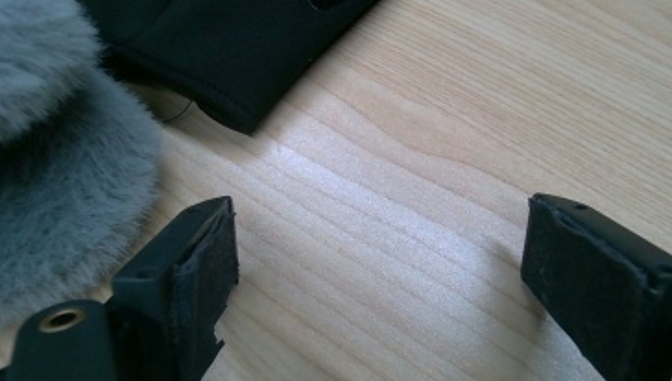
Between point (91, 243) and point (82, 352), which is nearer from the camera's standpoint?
point (82, 352)

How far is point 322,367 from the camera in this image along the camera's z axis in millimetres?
96

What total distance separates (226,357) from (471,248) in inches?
2.73

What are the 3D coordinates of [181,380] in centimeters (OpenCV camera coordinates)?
(-2.4, 3.0, 6.4)

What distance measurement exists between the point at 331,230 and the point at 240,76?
0.056m

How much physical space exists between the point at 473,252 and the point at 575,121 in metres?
0.061

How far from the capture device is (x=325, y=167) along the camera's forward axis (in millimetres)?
123

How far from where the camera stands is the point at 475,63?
143 mm

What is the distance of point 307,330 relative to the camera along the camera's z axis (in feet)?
0.328

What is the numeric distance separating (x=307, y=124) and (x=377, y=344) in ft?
0.230

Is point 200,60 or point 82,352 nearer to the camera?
point 82,352

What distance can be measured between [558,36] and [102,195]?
163 mm

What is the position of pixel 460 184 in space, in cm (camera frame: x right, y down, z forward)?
(3.7, -0.2, 11.9)

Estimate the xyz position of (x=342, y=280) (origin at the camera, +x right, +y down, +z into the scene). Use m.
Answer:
(0.002, 0.024, 0.106)

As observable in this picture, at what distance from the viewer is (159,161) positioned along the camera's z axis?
124 millimetres

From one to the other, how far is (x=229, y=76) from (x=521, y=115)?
95 mm

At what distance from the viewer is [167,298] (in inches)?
2.40

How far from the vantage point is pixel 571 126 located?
129 mm

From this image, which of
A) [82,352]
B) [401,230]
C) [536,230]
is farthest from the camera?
[401,230]

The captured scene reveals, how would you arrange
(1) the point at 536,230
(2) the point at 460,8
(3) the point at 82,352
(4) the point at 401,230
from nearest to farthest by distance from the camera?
(3) the point at 82,352
(1) the point at 536,230
(4) the point at 401,230
(2) the point at 460,8

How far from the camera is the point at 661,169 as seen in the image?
4.75 inches

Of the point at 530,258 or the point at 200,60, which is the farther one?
the point at 200,60

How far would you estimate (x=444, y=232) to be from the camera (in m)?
0.112
